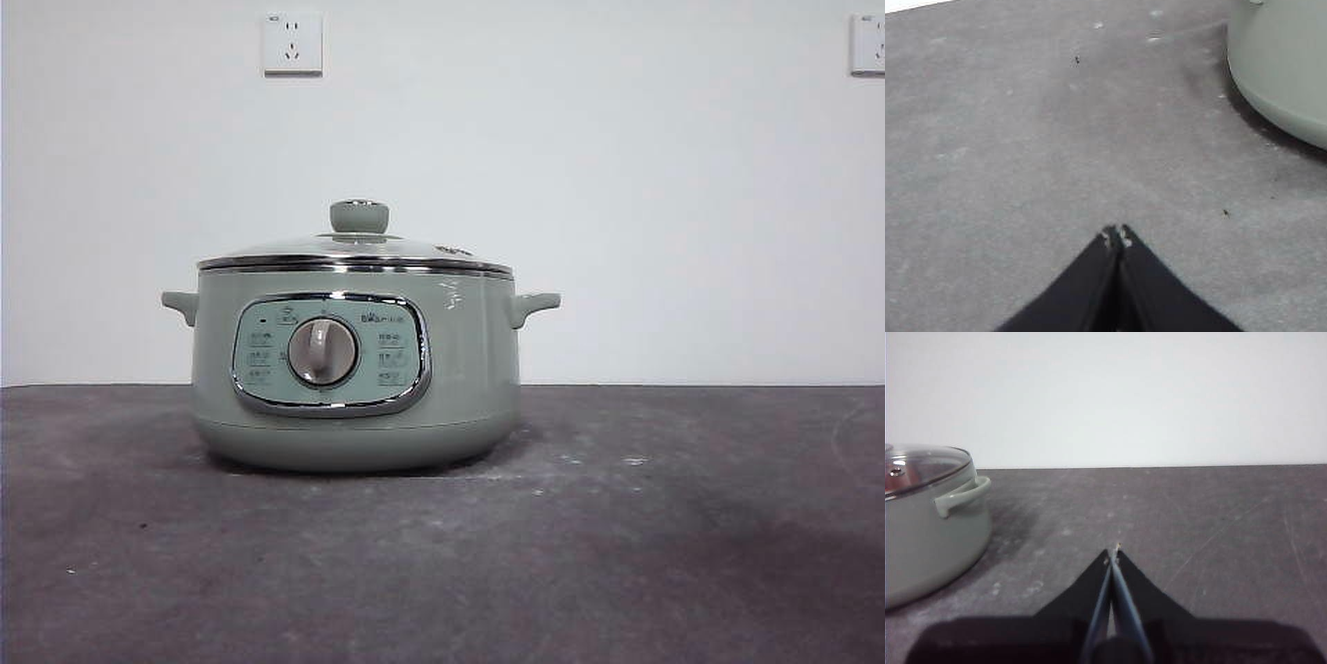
How far away from the viewer does the spot at pixel (1135,19) sit?
=> Roughly 58.4 centimeters.
what is distance of the spot at pixel (1134,258) to the camera
=> Roughly 11.3 centimeters.
i need the depth for the spot at pixel (1167,152)
=> Roughly 37.7 centimeters.
What's the distance to the spot at pixel (1076,269) from the camera position?
=> Roughly 10.7 centimeters.
What distance is the spot at pixel (911,82) from the camera at?
=> Roughly 54.9 centimeters.
Tell me how far into the scene the spot at pixel (1191,116) sits, measured from the camera.
=> Roughly 40.7 centimeters.
At what distance from the camera does the spot at pixel (1063,214) appear?
=> Roughly 34.2 centimeters.
